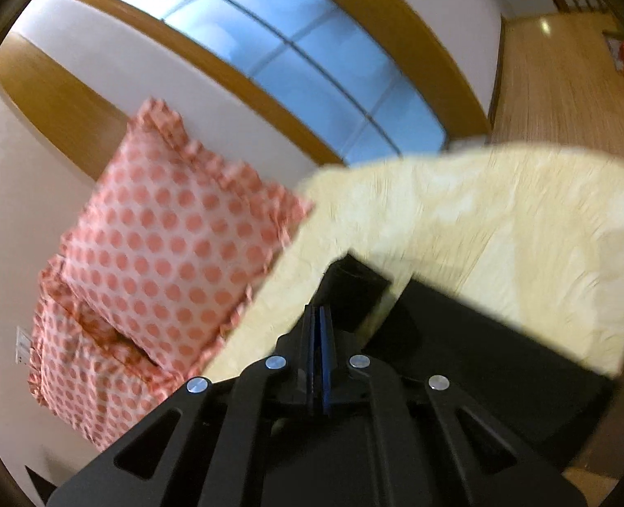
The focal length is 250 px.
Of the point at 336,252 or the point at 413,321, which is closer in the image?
the point at 413,321

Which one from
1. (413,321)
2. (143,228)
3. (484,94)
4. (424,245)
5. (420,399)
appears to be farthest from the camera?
(484,94)

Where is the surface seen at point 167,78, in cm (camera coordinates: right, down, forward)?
(-34.0, -40.4, 41.0)

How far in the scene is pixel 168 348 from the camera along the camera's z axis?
14.84 inches

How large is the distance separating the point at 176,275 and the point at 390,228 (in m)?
0.314

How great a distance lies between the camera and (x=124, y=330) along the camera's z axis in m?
0.358

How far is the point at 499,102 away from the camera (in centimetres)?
111.3

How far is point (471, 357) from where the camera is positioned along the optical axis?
111 millimetres

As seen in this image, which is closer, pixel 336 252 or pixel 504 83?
pixel 336 252

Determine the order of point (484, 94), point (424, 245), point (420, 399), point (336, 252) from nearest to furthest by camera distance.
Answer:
1. point (420, 399)
2. point (424, 245)
3. point (336, 252)
4. point (484, 94)

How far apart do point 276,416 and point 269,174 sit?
0.570 metres

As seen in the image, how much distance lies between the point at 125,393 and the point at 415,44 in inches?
65.70

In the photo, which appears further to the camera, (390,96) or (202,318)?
(390,96)

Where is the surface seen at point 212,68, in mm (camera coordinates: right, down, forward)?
(-239, -438, 451)

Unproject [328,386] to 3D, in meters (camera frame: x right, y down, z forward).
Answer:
(0.005, 0.041, 0.071)

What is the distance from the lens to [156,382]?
41.2 cm

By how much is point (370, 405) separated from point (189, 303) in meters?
0.370

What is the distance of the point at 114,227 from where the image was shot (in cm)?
32.8

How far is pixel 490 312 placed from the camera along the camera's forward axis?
0.123 meters

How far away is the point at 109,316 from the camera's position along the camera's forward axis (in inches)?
13.65

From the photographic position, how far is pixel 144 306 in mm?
346

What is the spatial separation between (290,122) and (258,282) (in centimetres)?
41.4

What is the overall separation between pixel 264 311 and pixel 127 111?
1.749ft
